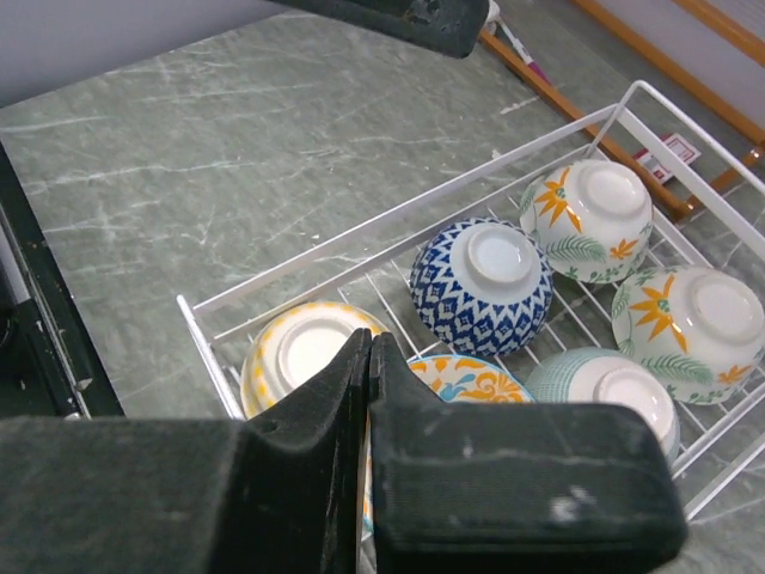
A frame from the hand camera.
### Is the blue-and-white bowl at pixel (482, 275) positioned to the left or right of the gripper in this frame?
The answer is right.

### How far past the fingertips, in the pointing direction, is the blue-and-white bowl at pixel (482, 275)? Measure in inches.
Roughly 5.2 in ahead of the tips.

